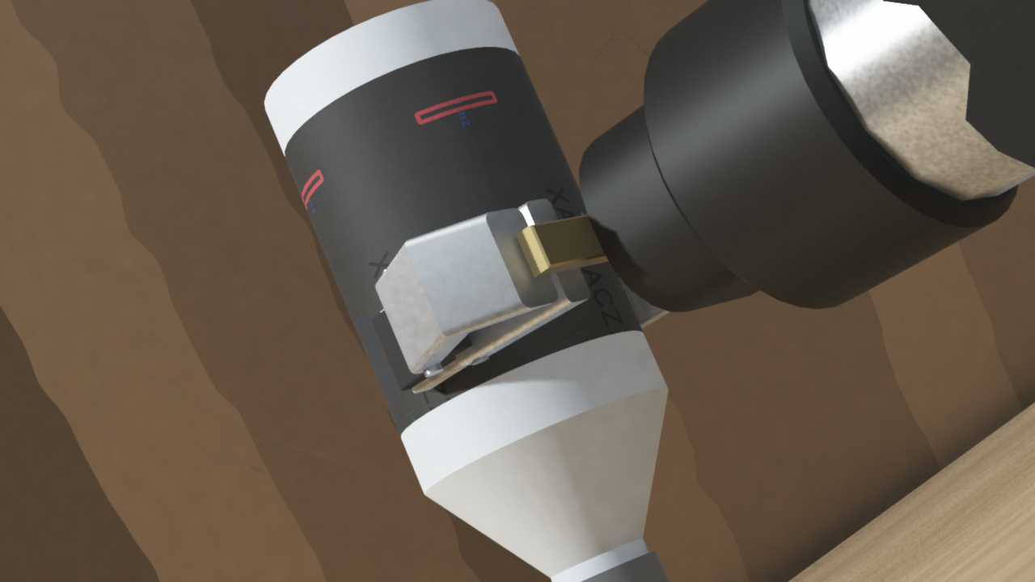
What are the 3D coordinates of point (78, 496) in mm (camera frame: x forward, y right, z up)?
(560, -138, -65)

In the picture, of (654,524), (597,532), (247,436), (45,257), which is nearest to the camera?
(597,532)

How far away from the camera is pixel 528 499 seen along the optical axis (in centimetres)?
44.0

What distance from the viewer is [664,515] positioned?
2.162 feet

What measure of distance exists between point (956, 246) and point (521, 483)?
0.326 metres

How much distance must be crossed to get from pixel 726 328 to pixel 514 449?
243mm

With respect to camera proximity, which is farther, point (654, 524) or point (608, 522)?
point (654, 524)

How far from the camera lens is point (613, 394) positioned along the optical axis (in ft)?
1.440

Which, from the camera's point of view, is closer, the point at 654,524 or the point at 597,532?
the point at 597,532

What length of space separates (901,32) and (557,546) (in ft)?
0.553

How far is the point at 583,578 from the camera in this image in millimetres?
448

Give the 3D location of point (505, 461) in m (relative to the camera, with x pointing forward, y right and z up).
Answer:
(0.435, -0.003, -0.042)

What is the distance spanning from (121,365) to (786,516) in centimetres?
26.7

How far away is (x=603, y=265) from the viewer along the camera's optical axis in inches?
18.06

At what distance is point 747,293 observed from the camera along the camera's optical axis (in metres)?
0.422

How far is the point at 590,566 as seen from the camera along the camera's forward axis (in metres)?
0.447

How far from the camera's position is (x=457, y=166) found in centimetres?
44.6

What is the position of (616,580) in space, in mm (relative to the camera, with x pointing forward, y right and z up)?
(444, 25, -72)

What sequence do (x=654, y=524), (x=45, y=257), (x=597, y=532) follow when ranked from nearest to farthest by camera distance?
(x=597, y=532) < (x=45, y=257) < (x=654, y=524)

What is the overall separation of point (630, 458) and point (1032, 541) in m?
0.247

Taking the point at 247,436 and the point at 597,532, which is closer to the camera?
the point at 597,532

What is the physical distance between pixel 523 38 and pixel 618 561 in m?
0.227

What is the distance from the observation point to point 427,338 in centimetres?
39.2
